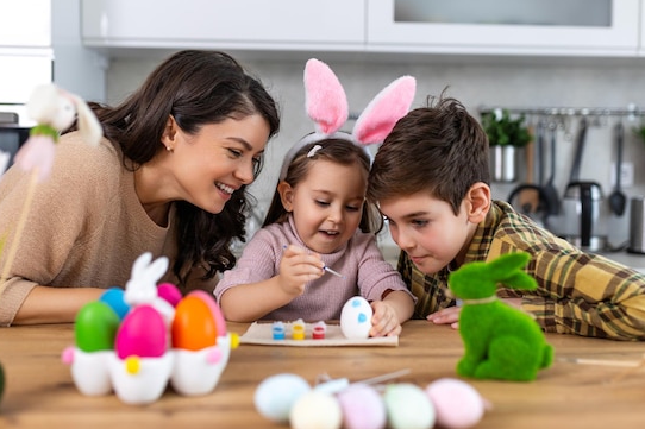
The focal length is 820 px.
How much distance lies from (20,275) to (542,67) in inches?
85.4

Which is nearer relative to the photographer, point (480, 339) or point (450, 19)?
point (480, 339)

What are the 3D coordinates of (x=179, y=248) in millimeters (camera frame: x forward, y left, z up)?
(1817, 318, -76)

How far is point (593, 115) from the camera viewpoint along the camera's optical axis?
3012 millimetres

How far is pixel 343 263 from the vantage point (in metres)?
1.65

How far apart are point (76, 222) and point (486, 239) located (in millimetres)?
737

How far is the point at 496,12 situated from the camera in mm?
2627

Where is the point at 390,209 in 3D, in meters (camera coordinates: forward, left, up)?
(1.42, -0.12, 0.01)

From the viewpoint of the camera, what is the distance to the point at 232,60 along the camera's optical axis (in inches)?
66.2

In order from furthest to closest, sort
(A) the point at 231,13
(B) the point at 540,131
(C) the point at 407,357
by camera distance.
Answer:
1. (B) the point at 540,131
2. (A) the point at 231,13
3. (C) the point at 407,357

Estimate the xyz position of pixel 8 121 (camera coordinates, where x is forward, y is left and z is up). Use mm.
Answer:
(2259, 866, 256)

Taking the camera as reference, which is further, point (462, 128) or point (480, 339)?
point (462, 128)

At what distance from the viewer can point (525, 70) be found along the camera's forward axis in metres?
3.00

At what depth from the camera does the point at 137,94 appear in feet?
5.45

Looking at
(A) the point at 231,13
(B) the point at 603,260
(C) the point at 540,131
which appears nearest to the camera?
(B) the point at 603,260

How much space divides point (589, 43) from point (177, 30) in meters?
1.30

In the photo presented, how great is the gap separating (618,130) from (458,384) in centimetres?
245

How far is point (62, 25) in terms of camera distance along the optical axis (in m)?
2.38

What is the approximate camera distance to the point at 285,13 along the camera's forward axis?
99.6 inches

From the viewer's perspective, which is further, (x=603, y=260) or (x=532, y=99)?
(x=532, y=99)

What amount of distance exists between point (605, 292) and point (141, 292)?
729 mm

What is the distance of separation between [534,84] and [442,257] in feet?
5.74

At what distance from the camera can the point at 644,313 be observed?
1193 mm
